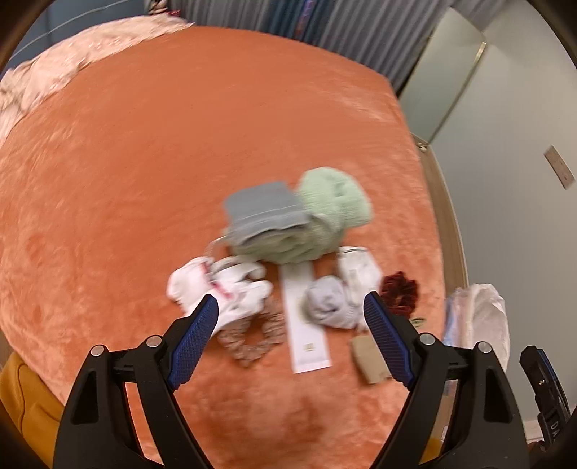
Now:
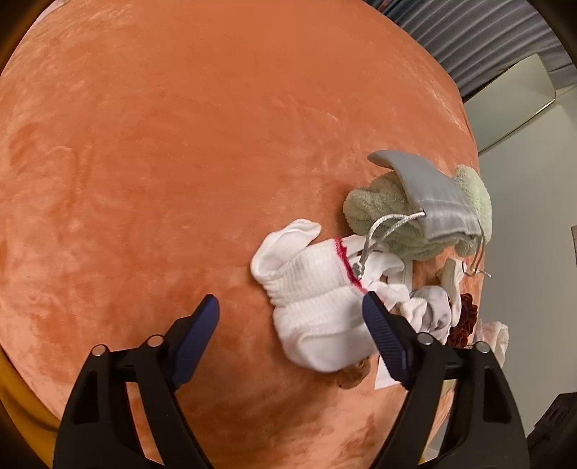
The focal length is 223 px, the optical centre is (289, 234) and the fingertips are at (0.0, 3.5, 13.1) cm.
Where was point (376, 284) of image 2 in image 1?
[232, 285]
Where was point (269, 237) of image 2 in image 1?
[174, 273]
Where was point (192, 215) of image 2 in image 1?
[137, 271]
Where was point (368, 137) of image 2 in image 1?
[254, 179]
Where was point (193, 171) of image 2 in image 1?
[134, 246]
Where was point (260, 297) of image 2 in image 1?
[178, 309]
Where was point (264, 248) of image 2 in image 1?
[172, 279]
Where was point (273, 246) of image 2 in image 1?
[176, 277]
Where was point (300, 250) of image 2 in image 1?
[185, 275]
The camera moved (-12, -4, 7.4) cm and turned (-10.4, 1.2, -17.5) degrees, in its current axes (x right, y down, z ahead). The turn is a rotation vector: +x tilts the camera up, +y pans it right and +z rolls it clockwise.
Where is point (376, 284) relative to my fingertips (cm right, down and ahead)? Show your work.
Same point in image 1: (232, 285)
Lens distortion: small
Corrected for the turn = (232, 285) rotated by (10.4, -1.2, 17.5) degrees = (222, 225)
Disparity in x = 222 - 376 = -154 px
Pixels from centre = 222 - 289 = -67 px
Depth = (focal length * move right - pixels from centre * move ahead) / disparity = (223 * (-12) - (-67) * 7.4) / (-154) = (-2676 - (-495.8)) / (-154) = -2180.2 / (-154) = 14.2 cm
Right of the camera: about 6.0 cm
Down from the camera: about 3.4 cm
Offset = (right, down, depth) - fingertips = (6.0, 3.4, 14.2) - (0.0, 3.5, 13.1) = (6.0, -0.1, 1.1) cm
Between the fingers? no
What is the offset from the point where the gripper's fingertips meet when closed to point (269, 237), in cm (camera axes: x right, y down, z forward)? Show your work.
Same point in image 1: (174, 273)
Lens distortion: too large to triangulate
Estimated depth: about 14.5 cm
Right of the camera = (x - centre x) * depth / focal length = (269 - 289) * 14.5 / 223 = -1.3 cm
Down from the camera = (y - centre y) * depth / focal length = (237 - 234) * 14.5 / 223 = 0.2 cm
Offset = (right, down, depth) - fingertips = (-1.3, 0.2, 14.5) - (0.0, 3.5, 13.1) = (-1.3, -3.3, 1.4) cm
Between the fingers? no
